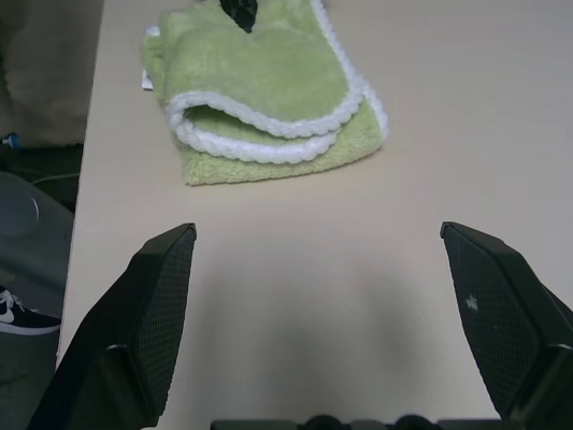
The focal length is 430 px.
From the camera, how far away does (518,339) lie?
8.5 centimetres

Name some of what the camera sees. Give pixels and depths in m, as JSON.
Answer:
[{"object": "folded towel", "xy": [263, 88], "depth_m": 0.245}]

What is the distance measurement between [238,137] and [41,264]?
27.8 centimetres

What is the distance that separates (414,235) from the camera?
9.41 inches

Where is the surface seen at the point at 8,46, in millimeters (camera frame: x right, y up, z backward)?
(-698, 422, -1041)

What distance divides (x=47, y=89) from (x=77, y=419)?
4.076 feet

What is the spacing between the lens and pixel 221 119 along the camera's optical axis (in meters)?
0.233

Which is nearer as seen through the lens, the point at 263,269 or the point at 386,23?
the point at 263,269

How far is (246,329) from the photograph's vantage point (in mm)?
194

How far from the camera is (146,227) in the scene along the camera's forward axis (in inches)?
8.63

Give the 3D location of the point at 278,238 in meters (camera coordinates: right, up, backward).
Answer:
(-0.004, -0.012, -0.227)

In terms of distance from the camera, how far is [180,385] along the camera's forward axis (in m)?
0.173

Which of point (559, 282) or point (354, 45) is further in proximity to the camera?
point (354, 45)

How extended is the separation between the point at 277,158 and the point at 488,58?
24.3cm

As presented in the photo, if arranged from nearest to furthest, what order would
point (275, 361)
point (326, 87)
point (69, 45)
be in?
point (275, 361) → point (326, 87) → point (69, 45)

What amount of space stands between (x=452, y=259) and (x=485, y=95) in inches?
10.08

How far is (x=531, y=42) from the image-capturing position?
1.276 feet

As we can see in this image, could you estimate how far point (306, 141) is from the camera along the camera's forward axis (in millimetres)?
242
